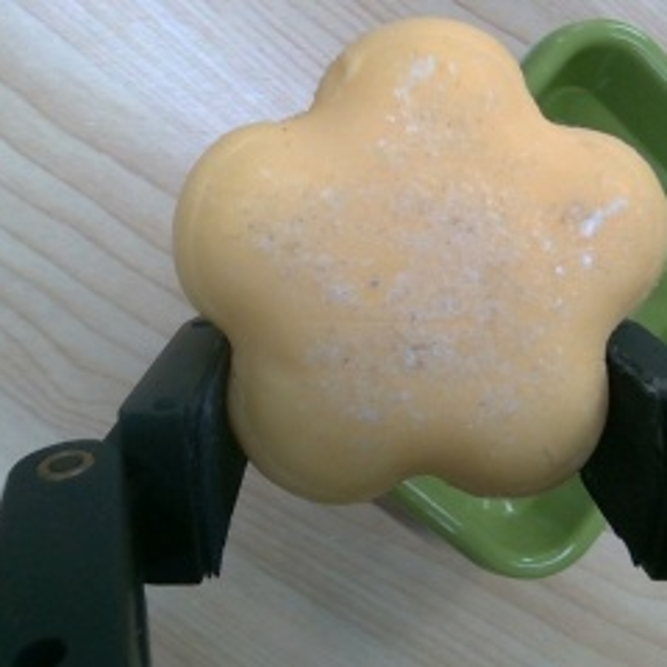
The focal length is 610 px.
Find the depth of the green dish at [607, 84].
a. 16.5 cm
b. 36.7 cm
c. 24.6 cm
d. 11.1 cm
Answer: a
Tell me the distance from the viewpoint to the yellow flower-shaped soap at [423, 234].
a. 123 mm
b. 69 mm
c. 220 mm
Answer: b
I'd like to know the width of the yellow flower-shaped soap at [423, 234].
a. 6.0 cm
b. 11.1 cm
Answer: a
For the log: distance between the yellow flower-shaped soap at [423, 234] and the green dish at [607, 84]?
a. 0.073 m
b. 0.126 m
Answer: b
